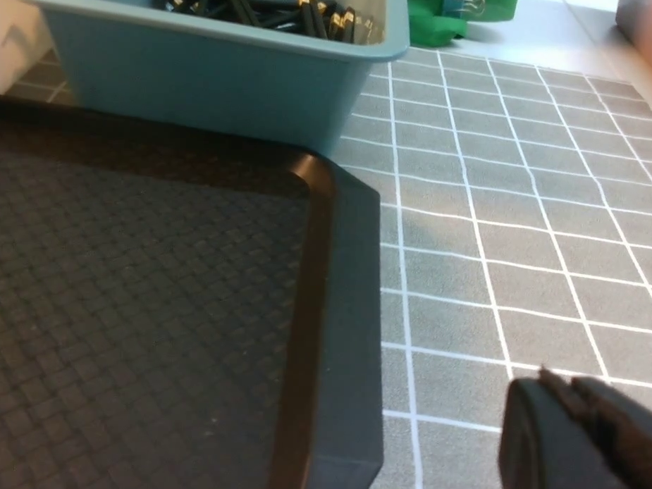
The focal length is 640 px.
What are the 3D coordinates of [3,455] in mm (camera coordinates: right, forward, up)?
(-122, 242, -80)

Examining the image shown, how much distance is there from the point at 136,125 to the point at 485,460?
299mm

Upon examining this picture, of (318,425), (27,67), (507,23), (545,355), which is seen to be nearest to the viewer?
(318,425)

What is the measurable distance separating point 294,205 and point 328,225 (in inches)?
2.11

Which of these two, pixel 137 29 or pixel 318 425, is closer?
pixel 318 425

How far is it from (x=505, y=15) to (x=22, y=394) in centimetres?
62.4

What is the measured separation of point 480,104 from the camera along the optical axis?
577mm

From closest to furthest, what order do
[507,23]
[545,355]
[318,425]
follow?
[318,425] → [545,355] → [507,23]

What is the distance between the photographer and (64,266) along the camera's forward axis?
32.7cm

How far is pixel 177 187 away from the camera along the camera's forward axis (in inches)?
15.54

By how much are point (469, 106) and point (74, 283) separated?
15.19 inches

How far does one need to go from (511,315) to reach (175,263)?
0.623ft

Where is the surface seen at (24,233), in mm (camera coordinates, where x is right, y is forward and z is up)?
(-161, 342, 6)

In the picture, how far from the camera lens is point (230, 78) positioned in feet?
1.306

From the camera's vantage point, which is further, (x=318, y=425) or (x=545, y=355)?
(x=545, y=355)

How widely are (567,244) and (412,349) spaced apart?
162 mm

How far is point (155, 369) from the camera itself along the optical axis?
28.4 centimetres

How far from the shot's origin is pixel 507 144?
52.6 cm

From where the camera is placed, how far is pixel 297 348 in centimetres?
30.1

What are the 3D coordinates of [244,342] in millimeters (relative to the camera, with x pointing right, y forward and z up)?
(-39, 306, -47)

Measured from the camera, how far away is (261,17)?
0.564 m

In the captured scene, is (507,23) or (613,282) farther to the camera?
(507,23)

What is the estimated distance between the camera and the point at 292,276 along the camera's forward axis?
13.66 inches
